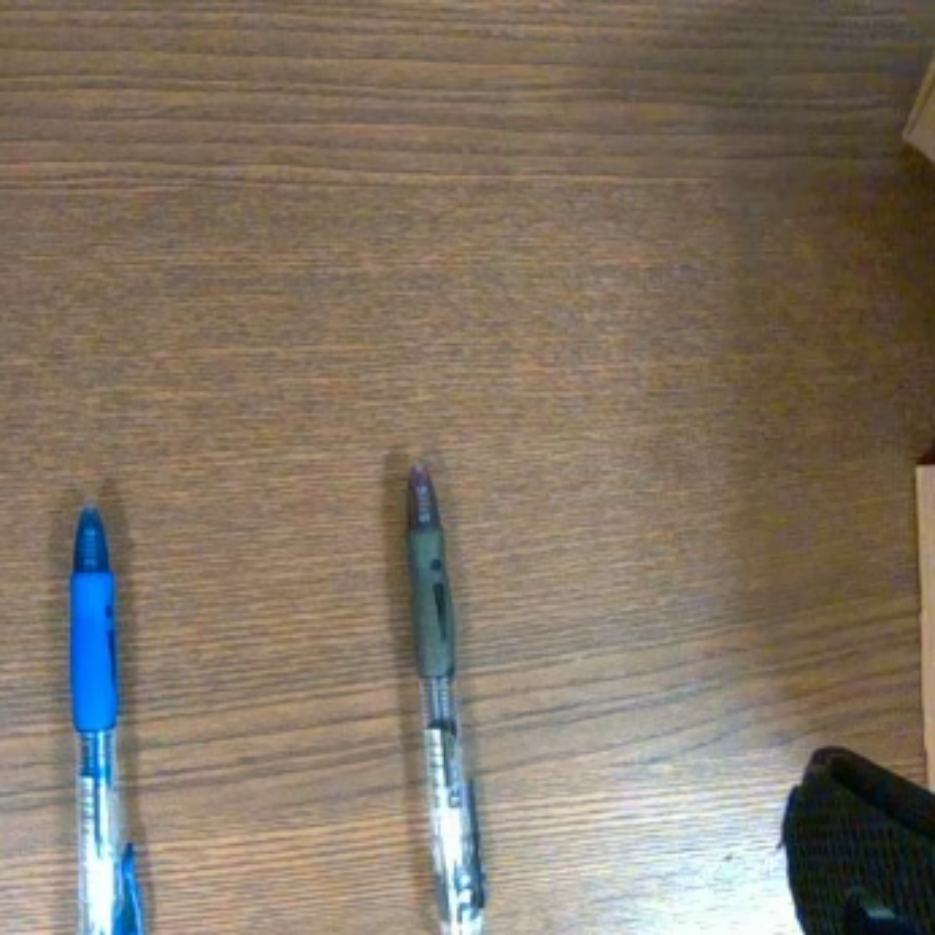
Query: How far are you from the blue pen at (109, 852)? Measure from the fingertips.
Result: 16.5 cm
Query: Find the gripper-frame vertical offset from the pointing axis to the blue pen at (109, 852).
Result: 11.6 cm down
